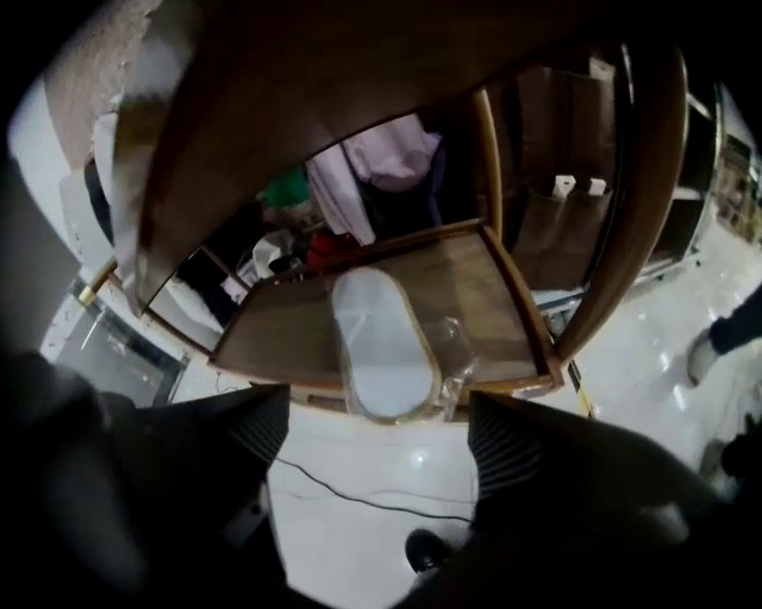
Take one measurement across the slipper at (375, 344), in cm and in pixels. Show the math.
Physical size ≈ 9.7 cm
Endpoints: (339, 351), (425, 336)
Size in the image = √((425 − 339)² + (351 − 336)²) = 87 px
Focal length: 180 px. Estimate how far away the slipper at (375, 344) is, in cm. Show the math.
Depth = focal length × physical size ÷ size in the image = 180 × 9.7 ÷ 87 = 20.1 cm
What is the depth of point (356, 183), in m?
0.396
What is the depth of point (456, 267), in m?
0.257
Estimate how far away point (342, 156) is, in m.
0.351
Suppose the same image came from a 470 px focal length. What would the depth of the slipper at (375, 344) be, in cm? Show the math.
Depth = focal length × physical size ÷ size in the image = 470 × 9.7 ÷ 87 = 52.4 cm
